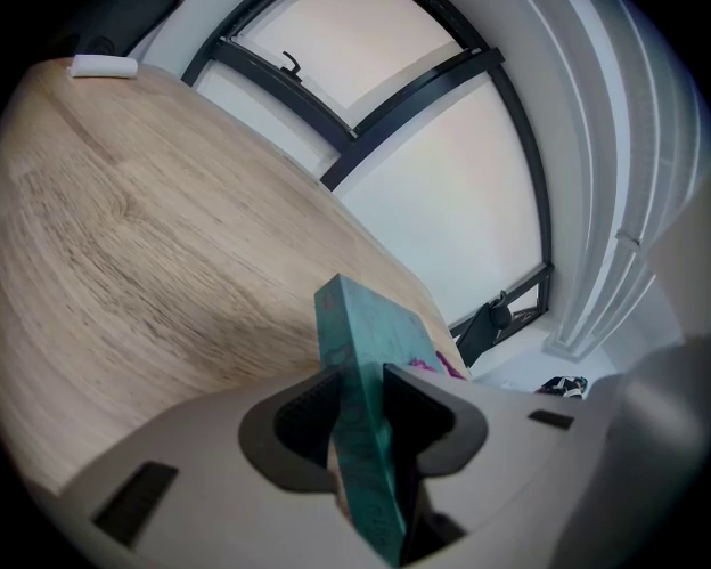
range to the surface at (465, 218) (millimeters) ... 865
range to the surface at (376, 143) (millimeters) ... 568
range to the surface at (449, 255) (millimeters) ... 1024
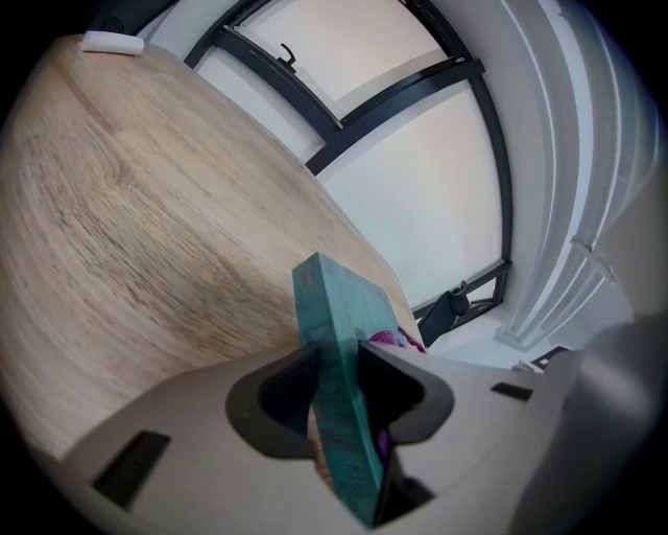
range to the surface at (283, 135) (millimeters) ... 593
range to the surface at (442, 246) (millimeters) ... 1044
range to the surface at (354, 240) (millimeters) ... 409
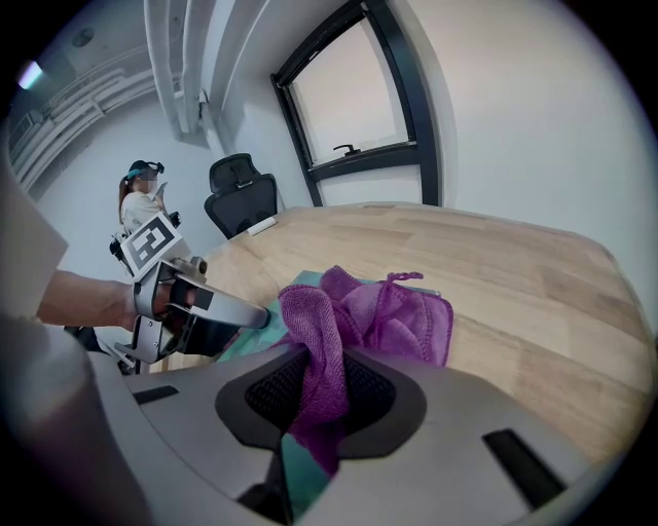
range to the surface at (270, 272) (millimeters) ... 325
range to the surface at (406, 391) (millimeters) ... 48
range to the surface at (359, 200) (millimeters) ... 975
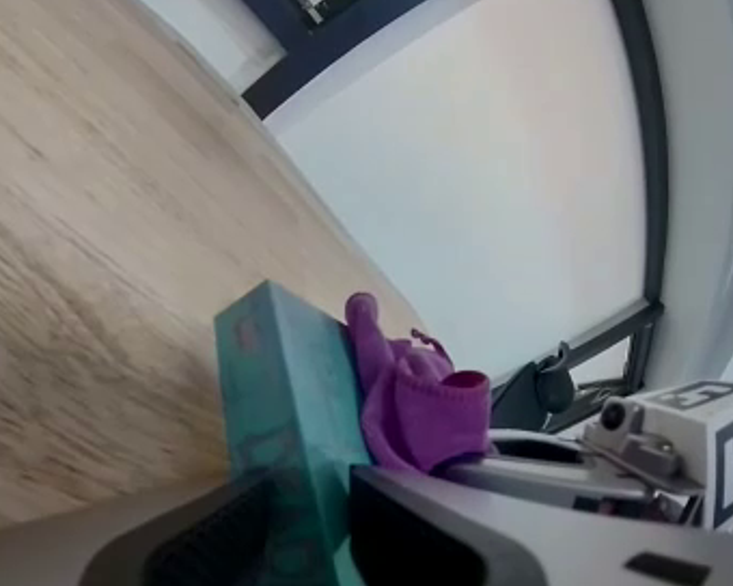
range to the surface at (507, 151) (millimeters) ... 910
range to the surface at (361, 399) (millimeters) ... 141
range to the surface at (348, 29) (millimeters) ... 579
